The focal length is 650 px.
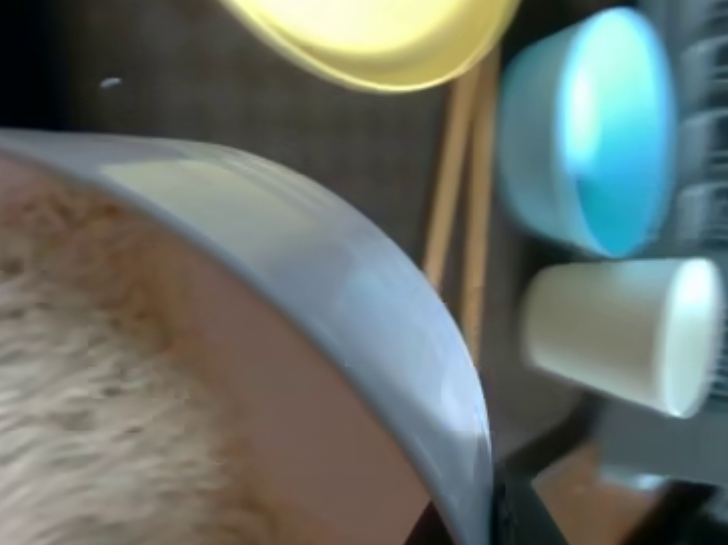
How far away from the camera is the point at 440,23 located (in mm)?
276

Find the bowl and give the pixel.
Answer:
(295, 299)

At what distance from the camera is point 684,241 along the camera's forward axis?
0.355 metres

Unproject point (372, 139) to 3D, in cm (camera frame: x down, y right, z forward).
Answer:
(-5.2, 0.4, 26.1)

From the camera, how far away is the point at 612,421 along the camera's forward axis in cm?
40.4

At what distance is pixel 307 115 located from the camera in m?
0.239

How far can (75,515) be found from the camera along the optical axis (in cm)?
12.7

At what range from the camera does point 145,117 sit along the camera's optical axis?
201mm

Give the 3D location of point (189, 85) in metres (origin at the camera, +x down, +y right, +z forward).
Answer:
(-0.057, -0.051, 0.210)

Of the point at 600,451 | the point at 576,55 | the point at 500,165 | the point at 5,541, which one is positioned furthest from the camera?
the point at 600,451

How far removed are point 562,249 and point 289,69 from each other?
19.2 centimetres

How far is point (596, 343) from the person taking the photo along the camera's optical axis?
0.977ft

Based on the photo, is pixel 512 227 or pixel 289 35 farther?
pixel 512 227

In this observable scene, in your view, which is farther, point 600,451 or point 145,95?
point 600,451

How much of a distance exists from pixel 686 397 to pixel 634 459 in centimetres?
11.9

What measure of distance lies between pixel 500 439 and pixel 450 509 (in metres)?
0.283

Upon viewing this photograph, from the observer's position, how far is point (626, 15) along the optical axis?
294 mm

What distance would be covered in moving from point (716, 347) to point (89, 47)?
0.337 meters
